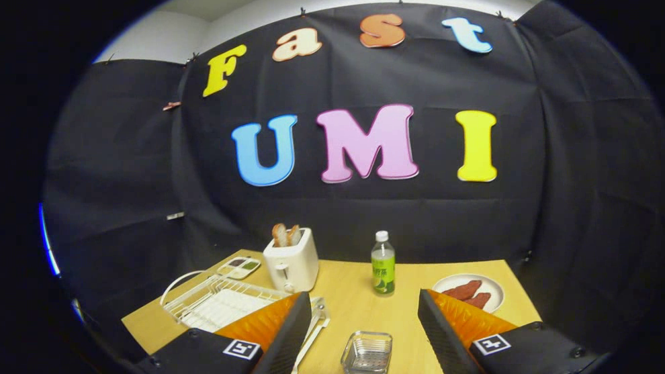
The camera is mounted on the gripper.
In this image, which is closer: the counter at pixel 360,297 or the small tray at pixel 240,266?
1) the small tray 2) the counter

2

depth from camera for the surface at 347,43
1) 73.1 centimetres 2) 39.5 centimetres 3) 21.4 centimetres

1

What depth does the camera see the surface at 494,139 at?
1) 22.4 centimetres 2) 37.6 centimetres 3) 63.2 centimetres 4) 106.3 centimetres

3

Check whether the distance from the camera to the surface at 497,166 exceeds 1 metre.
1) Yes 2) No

2

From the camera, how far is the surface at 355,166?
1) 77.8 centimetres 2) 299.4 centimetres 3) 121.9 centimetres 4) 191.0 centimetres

1

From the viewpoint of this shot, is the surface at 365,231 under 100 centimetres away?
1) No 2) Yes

2

